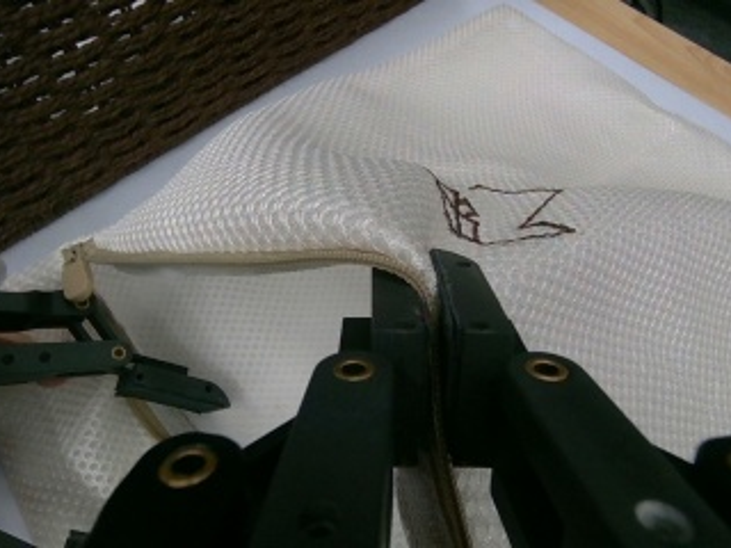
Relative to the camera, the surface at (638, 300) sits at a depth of 20 centimetres.
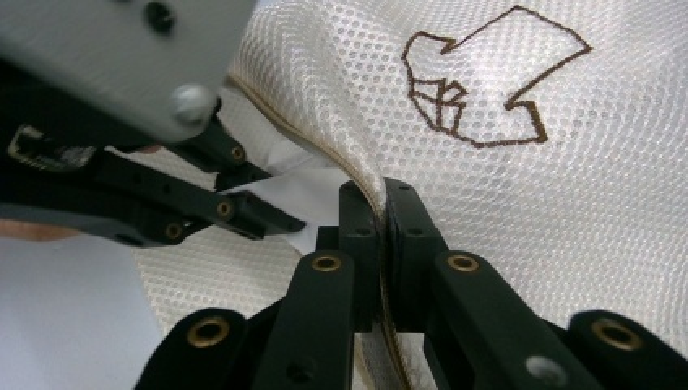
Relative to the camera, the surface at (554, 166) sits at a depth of 16 centimetres.
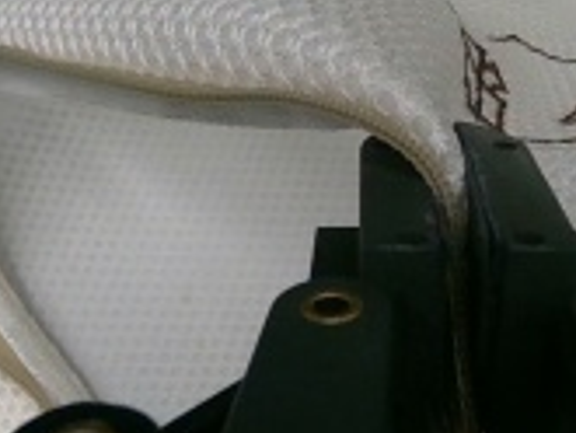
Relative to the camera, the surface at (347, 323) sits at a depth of 7 centimetres.
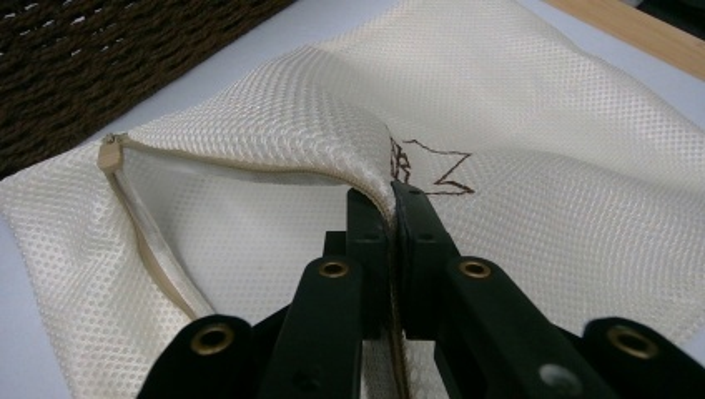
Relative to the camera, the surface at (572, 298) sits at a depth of 20 centimetres.
